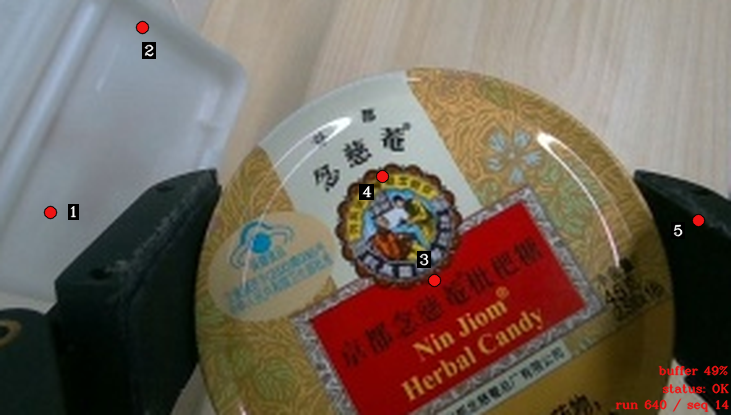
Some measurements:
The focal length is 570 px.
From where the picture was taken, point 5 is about 80 millimetres away.
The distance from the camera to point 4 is 80 millimetres.
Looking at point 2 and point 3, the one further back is point 2.
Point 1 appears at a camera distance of 116 millimetres.
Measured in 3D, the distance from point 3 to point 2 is 93 millimetres.
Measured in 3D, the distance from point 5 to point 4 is 46 millimetres.
